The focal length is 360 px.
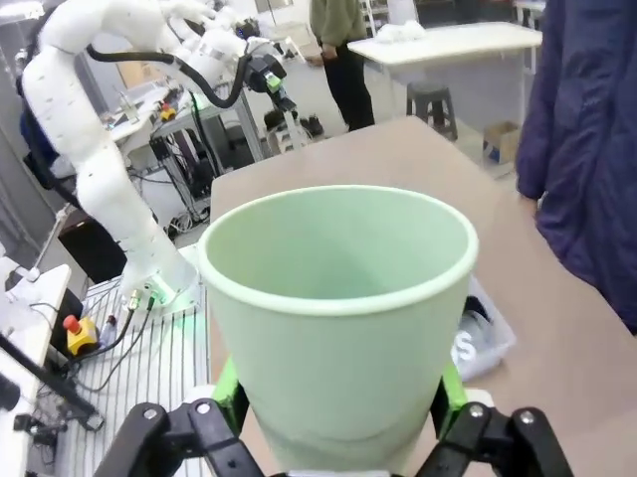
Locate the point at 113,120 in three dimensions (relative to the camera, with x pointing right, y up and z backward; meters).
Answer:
(-1.504, 0.920, -2.230)

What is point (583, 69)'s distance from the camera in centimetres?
35.2

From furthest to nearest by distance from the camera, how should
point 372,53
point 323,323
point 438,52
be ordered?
1. point 372,53
2. point 438,52
3. point 323,323

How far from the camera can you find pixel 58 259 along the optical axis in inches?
93.67

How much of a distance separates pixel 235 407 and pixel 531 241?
569 millimetres

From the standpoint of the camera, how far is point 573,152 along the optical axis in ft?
1.372

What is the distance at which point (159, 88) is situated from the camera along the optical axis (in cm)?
256.5

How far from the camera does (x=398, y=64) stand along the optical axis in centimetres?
142.6

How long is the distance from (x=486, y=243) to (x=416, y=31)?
5.244ft

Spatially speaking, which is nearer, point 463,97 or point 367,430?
point 367,430

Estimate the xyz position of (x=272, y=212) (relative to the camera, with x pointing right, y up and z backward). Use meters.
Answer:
(-0.018, 0.013, -0.137)

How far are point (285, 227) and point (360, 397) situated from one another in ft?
0.245

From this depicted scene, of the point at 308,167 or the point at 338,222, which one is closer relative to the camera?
the point at 338,222

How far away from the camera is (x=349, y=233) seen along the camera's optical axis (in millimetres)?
148

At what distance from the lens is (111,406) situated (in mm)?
642

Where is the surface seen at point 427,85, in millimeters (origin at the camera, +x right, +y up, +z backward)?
(753, 1112, -2252)

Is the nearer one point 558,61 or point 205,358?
point 558,61

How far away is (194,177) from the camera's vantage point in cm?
247.7

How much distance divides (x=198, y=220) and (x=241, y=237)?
247.3 centimetres

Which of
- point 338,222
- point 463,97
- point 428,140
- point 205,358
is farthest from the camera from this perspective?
point 463,97

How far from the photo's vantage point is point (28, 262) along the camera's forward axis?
95.86 inches

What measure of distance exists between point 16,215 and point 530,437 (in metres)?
3.594

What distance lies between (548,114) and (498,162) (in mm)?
1777
